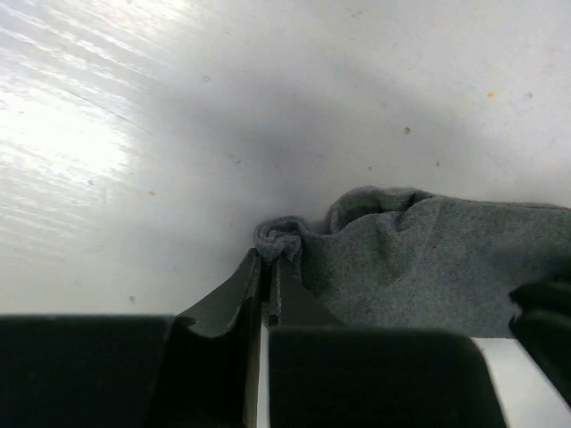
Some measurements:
Prompt: Can you tell how far the surface at (422, 108) is from the camera?
a. 2.8 inches
b. 12.8 inches
c. 6.0 inches
d. 1.3 inches
Response: c.

Prompt: the depth at the surface at (438, 175)?
a. 52.5 inches
b. 13.2 inches
c. 6.6 inches
d. 26.3 inches
Response: c.

Prompt: The surface at (45, 305) — depth?
a. 3.5 inches
b. 5.7 inches
Response: b.

Prompt: Please report the distance between the lens and the surface at (44, 101).
a. 4.6 inches
b. 2.7 inches
c. 1.6 inches
d. 7.9 inches
Response: a.

Prompt: From where this photo was taken, how far away is the surface at (287, 141)?
a. 5.6 inches
b. 9.9 inches
Response: a.

Prompt: Between the surface at (422, 108) and the surface at (252, 177), what's the distance?
a. 3.2 inches
b. 1.7 inches
c. 0.5 inches
d. 0.9 inches
Response: a.

Prompt: does the surface at (252, 177) sit further than 4 inches away from the lens
a. No
b. Yes
Response: b.

Prompt: Tell me how far it is between the surface at (456, 54) and the surface at (45, 305).
a. 24.2 inches
b. 11.6 inches
c. 16.7 inches
d. 8.0 inches
Response: d.

